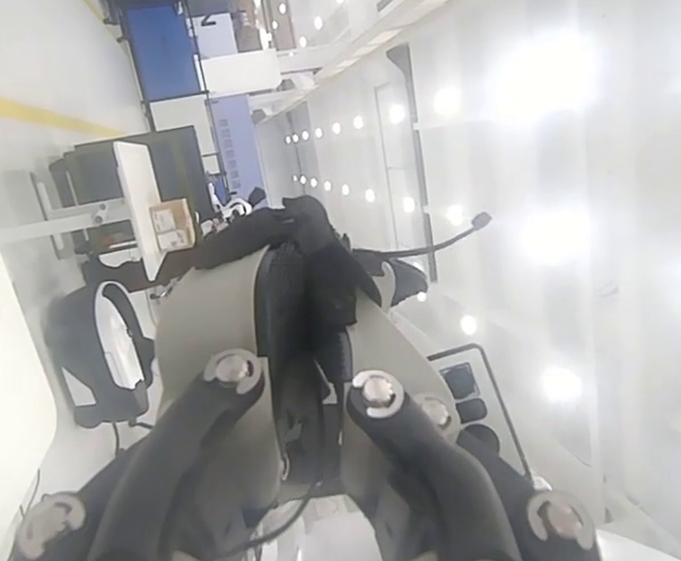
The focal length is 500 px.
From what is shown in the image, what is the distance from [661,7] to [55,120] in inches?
169.52

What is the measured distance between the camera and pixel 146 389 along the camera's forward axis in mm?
2605

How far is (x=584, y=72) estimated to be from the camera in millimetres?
4359

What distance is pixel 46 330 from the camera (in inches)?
95.41

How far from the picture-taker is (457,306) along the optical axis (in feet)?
20.854

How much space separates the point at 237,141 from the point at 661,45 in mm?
4343

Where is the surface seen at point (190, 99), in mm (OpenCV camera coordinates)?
(-1909, -2284, 6167)

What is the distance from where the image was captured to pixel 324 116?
6.739 metres

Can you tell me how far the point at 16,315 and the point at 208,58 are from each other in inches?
245.70

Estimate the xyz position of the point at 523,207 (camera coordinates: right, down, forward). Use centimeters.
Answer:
(185.9, -76.4, 522.8)

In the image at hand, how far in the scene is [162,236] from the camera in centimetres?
241.4

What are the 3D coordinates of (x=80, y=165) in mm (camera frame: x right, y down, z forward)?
(-1453, -645, 2711)

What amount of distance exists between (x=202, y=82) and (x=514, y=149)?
3.806m

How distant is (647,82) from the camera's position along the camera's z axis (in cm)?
389.6

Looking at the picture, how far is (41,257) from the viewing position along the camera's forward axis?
248.5cm

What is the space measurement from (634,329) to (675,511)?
1529 mm

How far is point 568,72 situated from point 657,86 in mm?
864

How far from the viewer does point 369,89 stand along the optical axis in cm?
684.7
